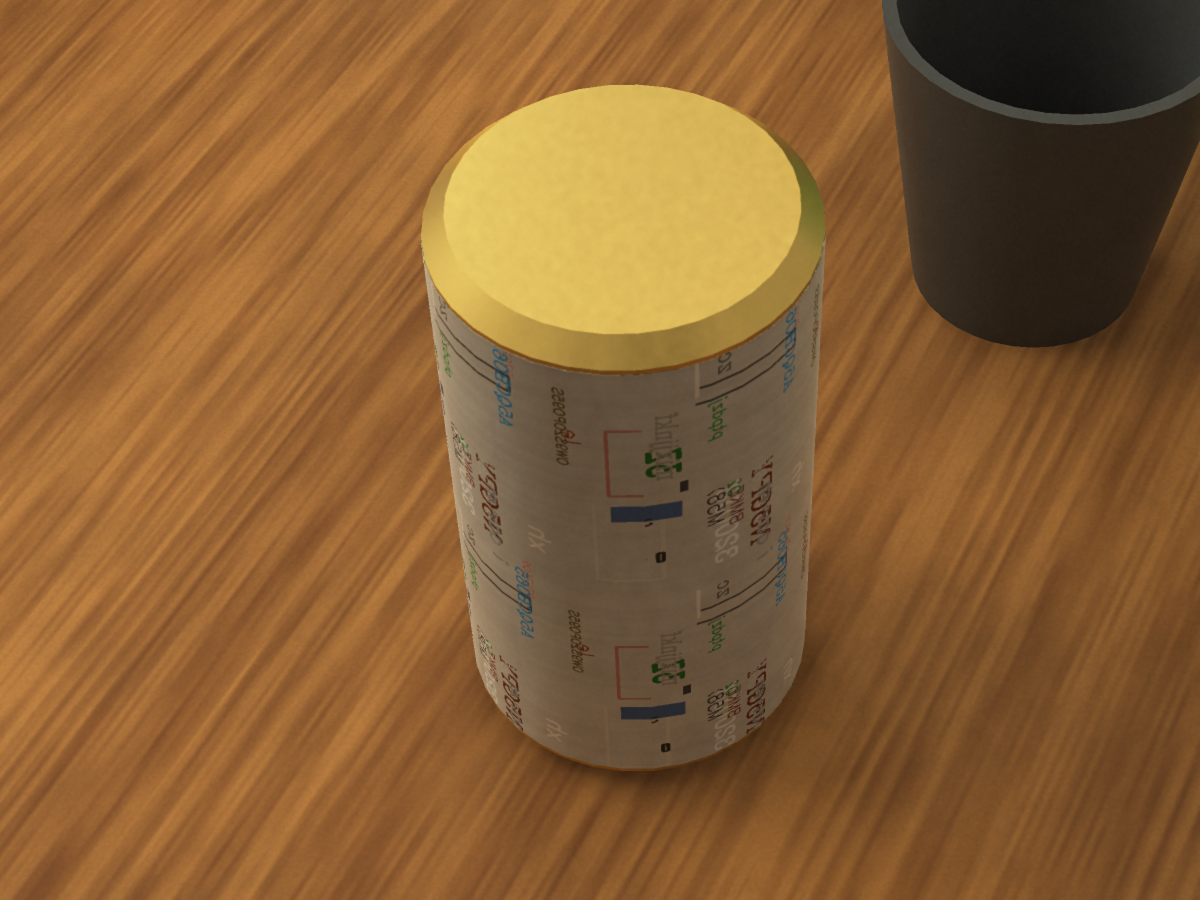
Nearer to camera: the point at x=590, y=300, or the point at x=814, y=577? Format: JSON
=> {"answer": "point at x=590, y=300"}
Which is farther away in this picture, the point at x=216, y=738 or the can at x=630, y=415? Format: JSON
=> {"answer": "point at x=216, y=738"}
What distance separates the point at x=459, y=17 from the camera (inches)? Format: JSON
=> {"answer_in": 23.8}
